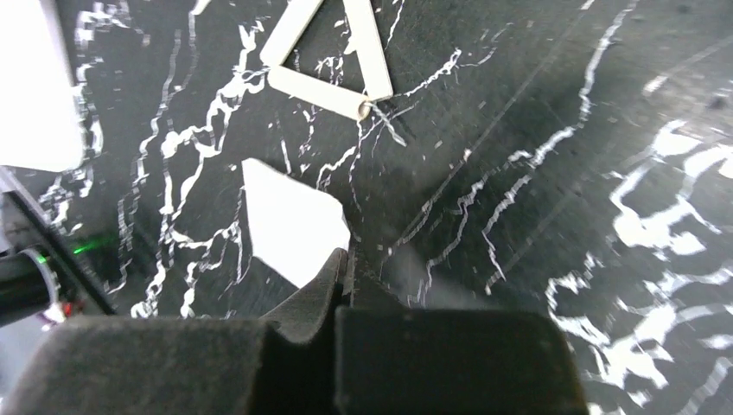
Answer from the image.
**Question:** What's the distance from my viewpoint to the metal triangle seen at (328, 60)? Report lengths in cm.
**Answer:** Roughly 17.0 centimetres from the viewpoint.

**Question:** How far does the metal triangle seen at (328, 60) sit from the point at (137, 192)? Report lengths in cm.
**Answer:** Close to 19.2 centimetres.

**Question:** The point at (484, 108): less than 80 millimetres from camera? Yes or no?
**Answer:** no

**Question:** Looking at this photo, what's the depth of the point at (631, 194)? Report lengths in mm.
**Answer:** The camera is 127 millimetres from the point at (631, 194).

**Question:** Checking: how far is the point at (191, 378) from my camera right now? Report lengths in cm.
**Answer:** 3.0 centimetres, roughly.

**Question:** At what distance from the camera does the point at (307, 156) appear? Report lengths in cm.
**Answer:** 19.0 centimetres from the camera.

